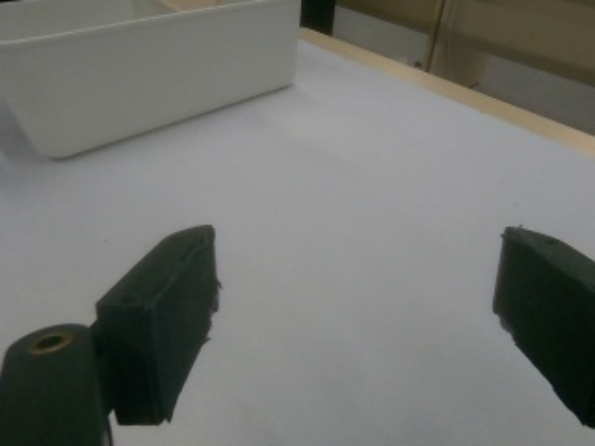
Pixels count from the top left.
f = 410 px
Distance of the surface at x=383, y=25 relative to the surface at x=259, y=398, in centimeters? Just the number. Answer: 194.8
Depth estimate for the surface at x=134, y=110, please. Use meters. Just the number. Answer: 0.346
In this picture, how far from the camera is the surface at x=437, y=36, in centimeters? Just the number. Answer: 164.8
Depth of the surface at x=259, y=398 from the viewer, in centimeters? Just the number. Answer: 19.2
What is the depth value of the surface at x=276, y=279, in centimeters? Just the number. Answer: 24.5
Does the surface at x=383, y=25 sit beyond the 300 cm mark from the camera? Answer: nope
